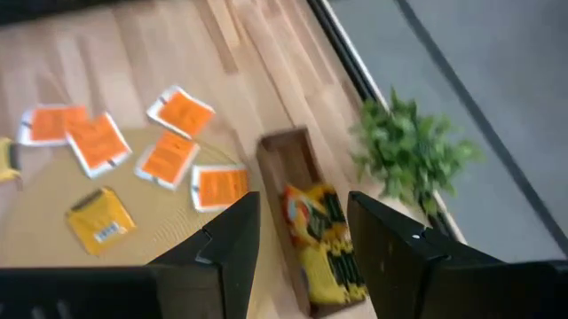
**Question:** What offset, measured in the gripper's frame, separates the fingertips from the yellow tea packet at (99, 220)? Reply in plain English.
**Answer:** 10.3 inches to the left, 6.4 inches down and 9.5 inches forward in the hand's frame.

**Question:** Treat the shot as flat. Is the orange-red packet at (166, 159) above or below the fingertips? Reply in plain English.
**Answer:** The orange-red packet at (166, 159) appears above the fingertips in the shot.

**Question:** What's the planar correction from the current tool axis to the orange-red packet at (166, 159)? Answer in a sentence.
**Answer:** To center the orange-red packet at (166, 159) on the tool axis, the gripper moves 7.2 inches to the left and 3.9 inches down.

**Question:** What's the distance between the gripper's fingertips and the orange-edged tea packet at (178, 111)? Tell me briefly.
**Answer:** 15.8 inches from the fingertips.

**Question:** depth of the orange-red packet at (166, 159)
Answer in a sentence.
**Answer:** The camera is 16.9 inches from the orange-red packet at (166, 159).

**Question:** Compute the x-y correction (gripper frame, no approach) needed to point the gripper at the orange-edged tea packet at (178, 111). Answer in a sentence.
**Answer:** The alignment correction needed for the orange-edged tea packet at (178, 111) in the gripper's frame is 6.9 inches to the left and 1.5 inches down.

